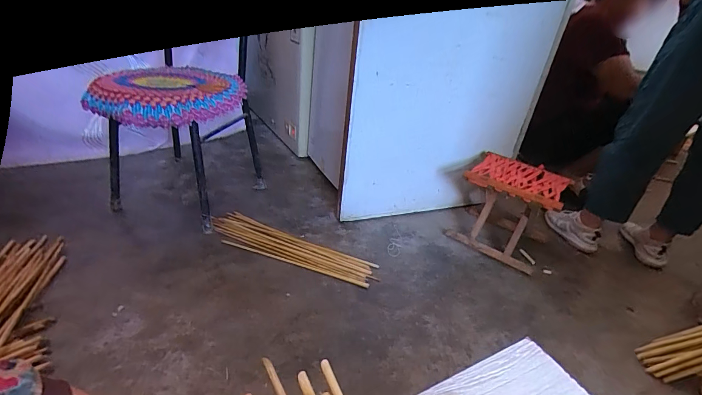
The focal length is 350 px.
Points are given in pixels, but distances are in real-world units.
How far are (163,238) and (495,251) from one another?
3.466 feet

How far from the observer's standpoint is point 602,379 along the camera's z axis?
76.0 cm

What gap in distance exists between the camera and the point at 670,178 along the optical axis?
99.6 centimetres

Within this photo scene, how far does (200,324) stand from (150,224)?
544mm

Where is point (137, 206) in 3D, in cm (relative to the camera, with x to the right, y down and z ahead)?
(-78.0, 3.4, 127.9)

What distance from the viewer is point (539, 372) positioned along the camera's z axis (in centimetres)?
44.6

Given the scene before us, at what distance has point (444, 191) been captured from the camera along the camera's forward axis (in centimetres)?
124.9

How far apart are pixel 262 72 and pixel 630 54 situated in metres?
1.949

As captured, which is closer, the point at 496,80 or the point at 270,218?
the point at 496,80

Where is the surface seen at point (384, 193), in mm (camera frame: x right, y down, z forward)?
(114, -14, 1211)

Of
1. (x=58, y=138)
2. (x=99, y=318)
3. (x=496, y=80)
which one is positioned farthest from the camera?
(x=58, y=138)

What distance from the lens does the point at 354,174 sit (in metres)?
1.144

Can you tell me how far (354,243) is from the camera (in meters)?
1.136

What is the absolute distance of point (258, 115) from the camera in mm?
2241

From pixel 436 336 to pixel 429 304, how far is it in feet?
0.296

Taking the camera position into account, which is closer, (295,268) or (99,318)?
(99,318)

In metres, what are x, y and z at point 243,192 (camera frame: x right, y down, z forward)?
(-0.438, -0.019, 1.423)

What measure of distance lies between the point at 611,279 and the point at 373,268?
0.692m

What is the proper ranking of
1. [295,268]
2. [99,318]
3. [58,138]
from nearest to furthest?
[99,318] < [295,268] < [58,138]

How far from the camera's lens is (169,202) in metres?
1.274

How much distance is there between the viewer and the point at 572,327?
2.874ft

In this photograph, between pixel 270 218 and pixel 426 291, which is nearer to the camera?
pixel 426 291

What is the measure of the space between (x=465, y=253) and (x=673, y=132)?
0.619 meters
